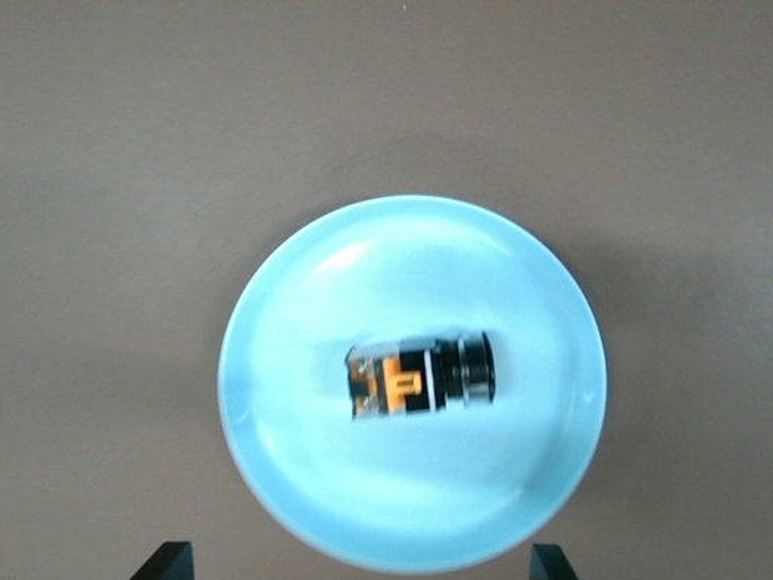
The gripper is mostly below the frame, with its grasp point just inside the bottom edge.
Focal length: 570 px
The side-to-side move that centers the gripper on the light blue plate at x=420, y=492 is two centimetres right.
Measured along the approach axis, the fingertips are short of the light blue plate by thirteen centimetres.
